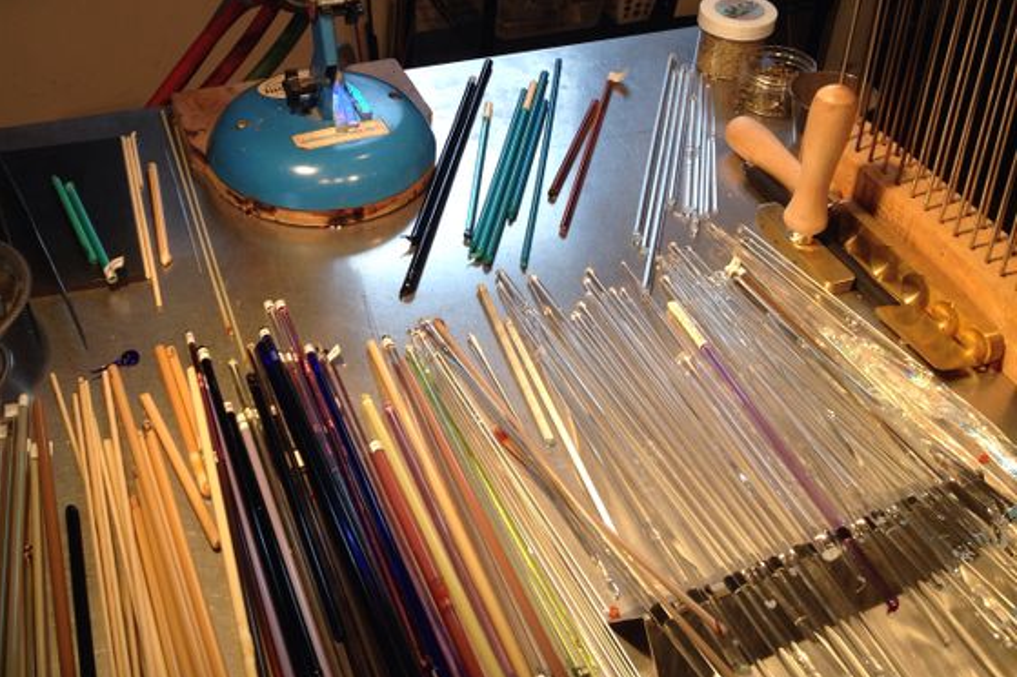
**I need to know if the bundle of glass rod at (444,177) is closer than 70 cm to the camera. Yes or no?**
No.

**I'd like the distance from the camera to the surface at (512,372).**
101.8 cm.

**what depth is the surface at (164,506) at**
93.9 cm.

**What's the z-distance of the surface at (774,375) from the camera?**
99.4 cm.

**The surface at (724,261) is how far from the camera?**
109.6 cm.

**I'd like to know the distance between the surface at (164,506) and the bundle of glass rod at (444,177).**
35.6 cm.

